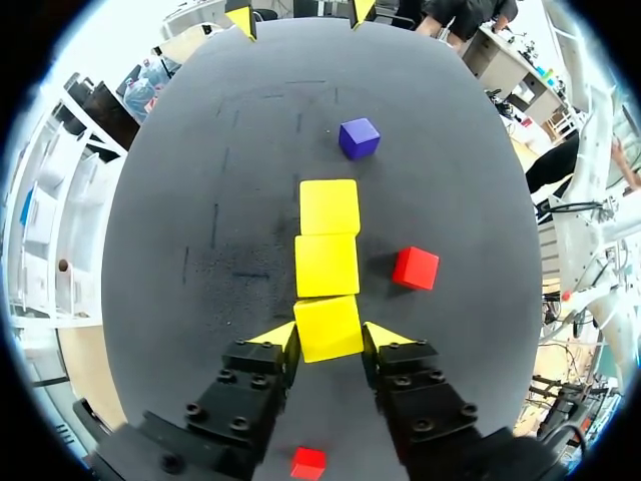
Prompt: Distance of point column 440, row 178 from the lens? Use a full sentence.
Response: Seen from the camera, point column 440, row 178 lies at a depth of 0.219m.

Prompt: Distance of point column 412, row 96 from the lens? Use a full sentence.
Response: Seen from the camera, point column 412, row 96 lies at a depth of 0.246m.

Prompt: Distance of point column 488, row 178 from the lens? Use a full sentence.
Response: Seen from the camera, point column 488, row 178 lies at a depth of 0.228m.

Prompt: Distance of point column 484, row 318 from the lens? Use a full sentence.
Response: Seen from the camera, point column 484, row 318 lies at a depth of 0.191m.

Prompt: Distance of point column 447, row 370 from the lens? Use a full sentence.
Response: Seen from the camera, point column 447, row 370 lies at a depth of 0.179m.

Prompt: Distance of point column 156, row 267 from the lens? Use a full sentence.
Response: Seen from the camera, point column 156, row 267 lies at a depth of 0.180m.

